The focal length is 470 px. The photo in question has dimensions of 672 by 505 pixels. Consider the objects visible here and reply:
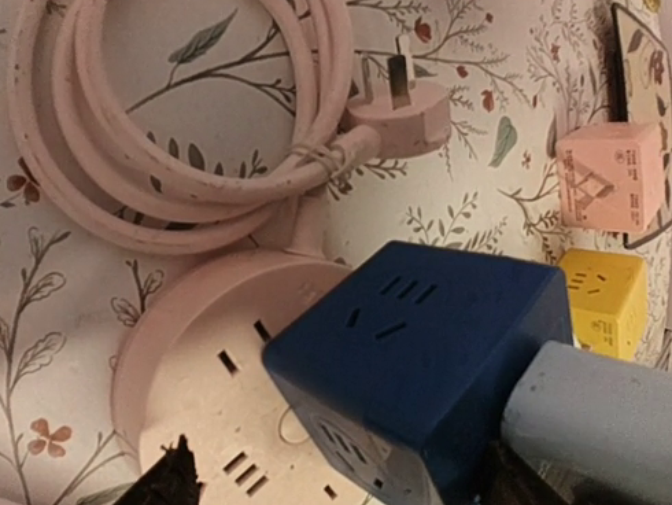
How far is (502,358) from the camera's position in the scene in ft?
0.30

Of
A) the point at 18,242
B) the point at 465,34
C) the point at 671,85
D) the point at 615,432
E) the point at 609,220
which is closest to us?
the point at 615,432

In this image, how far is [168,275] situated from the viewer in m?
0.13

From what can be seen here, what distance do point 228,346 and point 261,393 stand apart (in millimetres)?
18

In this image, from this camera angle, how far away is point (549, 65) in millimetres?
261

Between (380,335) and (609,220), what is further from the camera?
(609,220)

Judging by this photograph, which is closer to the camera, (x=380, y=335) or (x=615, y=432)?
(x=615, y=432)

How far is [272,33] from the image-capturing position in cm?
14.5

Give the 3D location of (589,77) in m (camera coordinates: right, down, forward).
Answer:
(0.194, -0.132, 0.304)

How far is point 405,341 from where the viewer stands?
10.3cm

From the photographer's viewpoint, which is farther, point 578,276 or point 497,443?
point 578,276

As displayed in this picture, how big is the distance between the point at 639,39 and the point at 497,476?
1.464 ft

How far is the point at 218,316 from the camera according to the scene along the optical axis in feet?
0.38

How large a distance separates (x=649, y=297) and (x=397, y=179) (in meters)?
0.46

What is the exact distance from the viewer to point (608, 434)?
73 millimetres

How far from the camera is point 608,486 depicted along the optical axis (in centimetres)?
7.1

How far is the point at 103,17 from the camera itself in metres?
0.11

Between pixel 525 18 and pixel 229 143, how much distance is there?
0.21m

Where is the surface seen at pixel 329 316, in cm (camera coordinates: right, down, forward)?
(-0.2, 1.7, 12.2)

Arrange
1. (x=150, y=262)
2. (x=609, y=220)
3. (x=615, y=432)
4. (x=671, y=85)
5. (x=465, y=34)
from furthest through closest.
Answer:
(x=671, y=85), (x=609, y=220), (x=465, y=34), (x=150, y=262), (x=615, y=432)

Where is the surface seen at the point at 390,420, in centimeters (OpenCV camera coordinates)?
(1.0, 3.3, 8.7)

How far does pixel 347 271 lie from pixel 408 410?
2.31 inches

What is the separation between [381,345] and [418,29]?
14.6 centimetres
